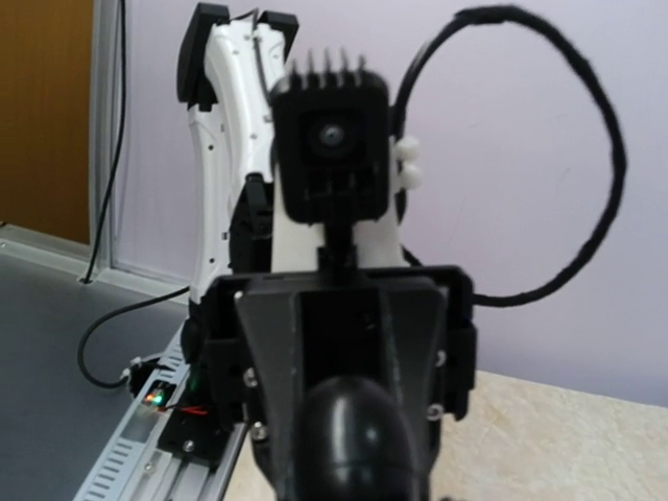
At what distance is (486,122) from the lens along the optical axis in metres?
0.639

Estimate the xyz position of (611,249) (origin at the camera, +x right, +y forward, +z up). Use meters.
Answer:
(0.394, 0.692, 0.001)

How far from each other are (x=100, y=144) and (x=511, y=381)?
2.212ft

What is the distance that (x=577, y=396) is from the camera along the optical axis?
0.733 meters

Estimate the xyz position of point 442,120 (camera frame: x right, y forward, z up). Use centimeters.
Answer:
(14.1, 64.5, 16.2)

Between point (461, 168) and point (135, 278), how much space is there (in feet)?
1.636

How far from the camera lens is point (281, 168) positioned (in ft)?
0.522

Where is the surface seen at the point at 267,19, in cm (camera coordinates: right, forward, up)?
(-5.3, 43.6, 20.0)

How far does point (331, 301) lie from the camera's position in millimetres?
179

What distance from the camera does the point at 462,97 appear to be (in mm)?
629

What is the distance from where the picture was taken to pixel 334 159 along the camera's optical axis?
0.159 meters

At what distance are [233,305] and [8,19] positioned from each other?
4.252 feet

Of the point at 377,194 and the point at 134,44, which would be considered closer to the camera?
the point at 377,194

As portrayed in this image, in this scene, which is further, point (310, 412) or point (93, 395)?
point (93, 395)

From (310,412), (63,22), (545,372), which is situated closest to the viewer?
(310,412)

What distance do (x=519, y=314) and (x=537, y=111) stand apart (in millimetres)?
299

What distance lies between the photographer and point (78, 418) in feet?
1.749

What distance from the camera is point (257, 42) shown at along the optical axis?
0.421 m

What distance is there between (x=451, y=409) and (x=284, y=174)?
0.116 metres

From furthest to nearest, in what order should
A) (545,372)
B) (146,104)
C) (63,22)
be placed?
(63,22), (545,372), (146,104)

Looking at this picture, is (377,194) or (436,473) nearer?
(377,194)

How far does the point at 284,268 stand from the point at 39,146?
1.324m

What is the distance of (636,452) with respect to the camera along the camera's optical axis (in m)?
0.643
